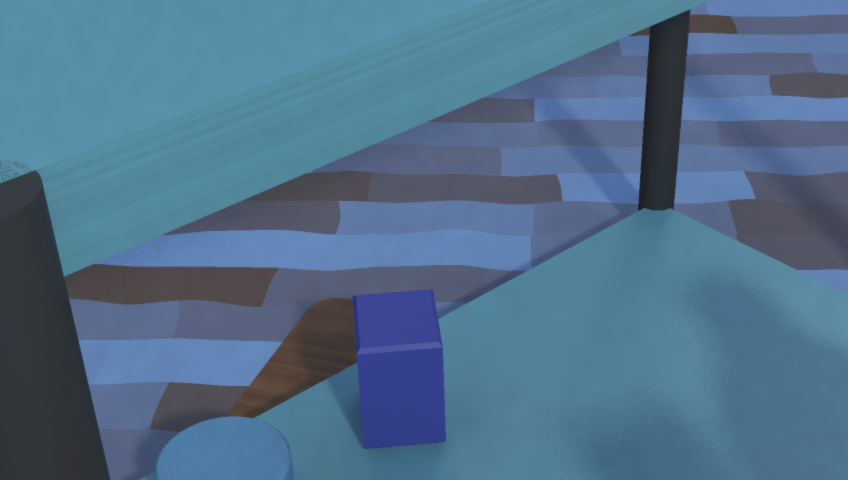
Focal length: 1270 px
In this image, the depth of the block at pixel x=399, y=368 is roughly 41.6 cm.
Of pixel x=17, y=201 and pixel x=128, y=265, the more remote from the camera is pixel x=128, y=265.
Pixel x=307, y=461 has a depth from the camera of 43.1 cm.
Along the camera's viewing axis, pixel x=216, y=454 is 40.2 cm out.
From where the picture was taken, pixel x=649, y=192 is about 55.5 cm away.
